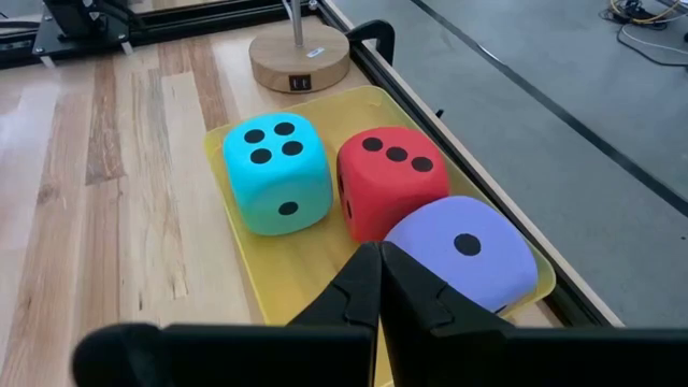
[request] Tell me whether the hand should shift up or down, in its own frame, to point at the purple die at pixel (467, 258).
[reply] down
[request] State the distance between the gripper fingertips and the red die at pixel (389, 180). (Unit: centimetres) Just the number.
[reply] 15.7
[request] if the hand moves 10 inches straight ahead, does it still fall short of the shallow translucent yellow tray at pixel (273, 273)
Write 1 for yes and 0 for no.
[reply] 0
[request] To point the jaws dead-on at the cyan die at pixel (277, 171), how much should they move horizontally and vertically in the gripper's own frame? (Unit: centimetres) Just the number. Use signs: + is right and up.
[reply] [-6.3, -2.2]
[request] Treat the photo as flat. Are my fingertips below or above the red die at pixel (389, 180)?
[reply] below
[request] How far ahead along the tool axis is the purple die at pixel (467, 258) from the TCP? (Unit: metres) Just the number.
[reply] 0.096
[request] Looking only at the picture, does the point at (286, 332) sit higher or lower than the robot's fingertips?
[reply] lower
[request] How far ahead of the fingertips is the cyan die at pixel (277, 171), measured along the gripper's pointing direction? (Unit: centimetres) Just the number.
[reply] 16.1
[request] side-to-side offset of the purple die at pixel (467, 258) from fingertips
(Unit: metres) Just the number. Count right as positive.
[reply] +0.066
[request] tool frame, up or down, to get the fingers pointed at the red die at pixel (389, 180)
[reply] down
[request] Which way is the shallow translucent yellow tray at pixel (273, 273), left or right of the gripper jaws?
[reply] left
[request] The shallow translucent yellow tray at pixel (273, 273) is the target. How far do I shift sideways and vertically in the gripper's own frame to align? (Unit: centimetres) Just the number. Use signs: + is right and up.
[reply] [-7.3, -11.4]
